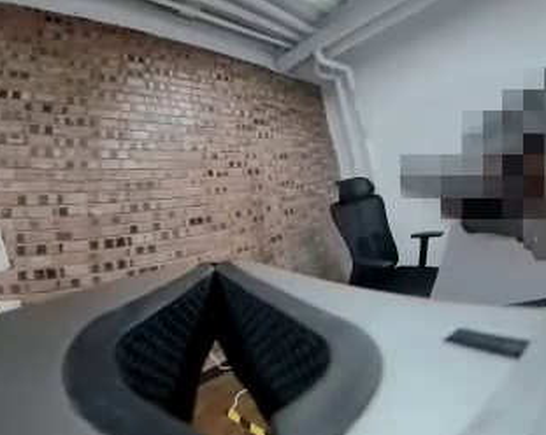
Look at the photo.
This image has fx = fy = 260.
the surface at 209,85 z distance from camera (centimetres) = 170
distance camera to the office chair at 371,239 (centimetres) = 191
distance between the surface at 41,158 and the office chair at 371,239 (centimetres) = 204
